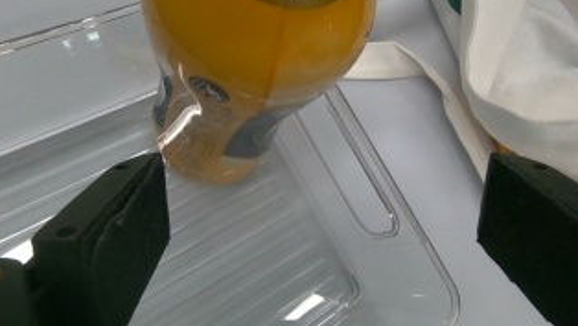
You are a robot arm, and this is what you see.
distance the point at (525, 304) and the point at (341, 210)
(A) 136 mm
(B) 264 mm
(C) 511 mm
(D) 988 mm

A

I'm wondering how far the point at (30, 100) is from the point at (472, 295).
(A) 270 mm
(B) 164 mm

A

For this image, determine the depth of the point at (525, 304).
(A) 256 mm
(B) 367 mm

A

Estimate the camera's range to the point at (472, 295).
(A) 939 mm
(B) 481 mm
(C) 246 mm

C

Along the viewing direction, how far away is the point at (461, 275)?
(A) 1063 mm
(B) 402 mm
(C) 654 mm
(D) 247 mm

D

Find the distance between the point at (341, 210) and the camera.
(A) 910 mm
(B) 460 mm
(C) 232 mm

C

